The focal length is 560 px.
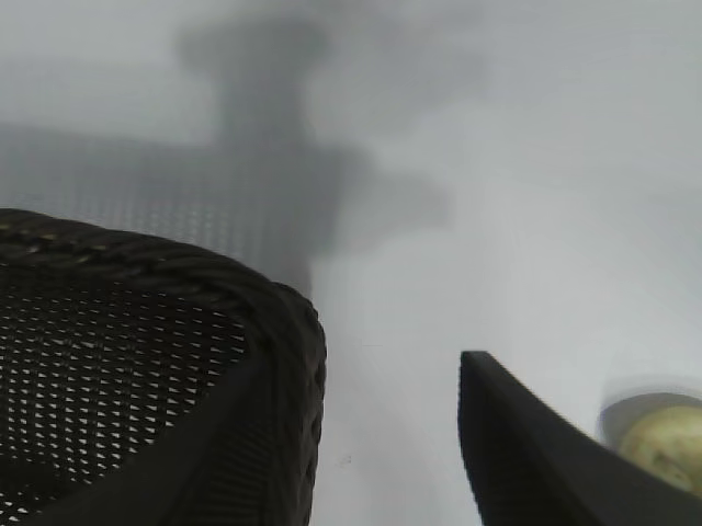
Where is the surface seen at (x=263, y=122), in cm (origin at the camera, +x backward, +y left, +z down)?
(-35.5, 5.7, -8.1)

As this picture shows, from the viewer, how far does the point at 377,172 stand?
33.3 cm

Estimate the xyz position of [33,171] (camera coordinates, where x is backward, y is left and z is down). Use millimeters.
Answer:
(-395, 223, -55)

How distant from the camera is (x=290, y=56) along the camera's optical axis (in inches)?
13.95

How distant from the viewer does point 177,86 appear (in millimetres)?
373

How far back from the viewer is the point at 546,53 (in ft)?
1.03

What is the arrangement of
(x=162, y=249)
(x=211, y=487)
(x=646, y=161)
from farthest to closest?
(x=646, y=161) > (x=162, y=249) > (x=211, y=487)

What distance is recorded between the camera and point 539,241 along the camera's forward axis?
307 mm

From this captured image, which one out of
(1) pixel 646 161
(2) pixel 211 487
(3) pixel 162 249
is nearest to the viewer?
(2) pixel 211 487

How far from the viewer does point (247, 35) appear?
14.31 inches

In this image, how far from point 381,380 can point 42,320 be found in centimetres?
20.8

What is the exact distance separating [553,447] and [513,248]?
238 mm

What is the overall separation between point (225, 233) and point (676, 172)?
25.6 cm

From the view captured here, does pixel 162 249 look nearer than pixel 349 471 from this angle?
Yes

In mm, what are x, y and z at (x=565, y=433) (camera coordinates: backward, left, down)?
(-85, -32, 27)

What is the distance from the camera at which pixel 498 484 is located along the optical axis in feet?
0.32

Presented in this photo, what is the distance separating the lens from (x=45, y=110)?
0.40 metres

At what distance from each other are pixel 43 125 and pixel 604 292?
37.9 cm

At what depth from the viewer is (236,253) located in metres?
0.35

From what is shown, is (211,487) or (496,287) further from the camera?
(496,287)

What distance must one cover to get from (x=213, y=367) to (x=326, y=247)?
0.310 ft

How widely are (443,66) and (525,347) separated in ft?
0.55
